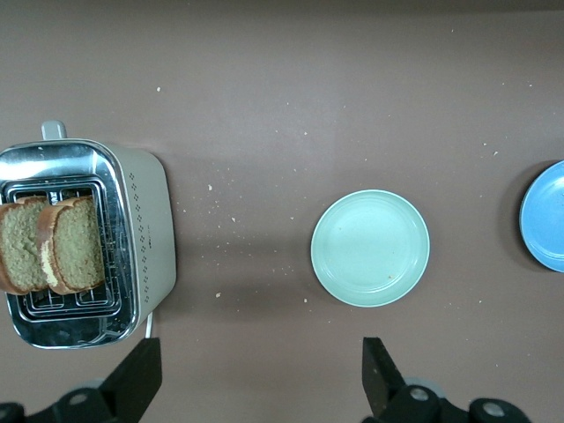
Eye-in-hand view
1. How far off is point (541, 204) from whoever took this picture in cm? Roughly is fine. Just the number.
58
2. What's the z-distance of point (285, 401) from the camera in cm? Roughly is fine. Just the number.
62
3. Which lies at a shorter distance from the camera: point (41, 273) or point (77, 24)?
point (41, 273)
4. Point (294, 206) is how far from the camera in cm? Roughly is fine. Just the number.
58
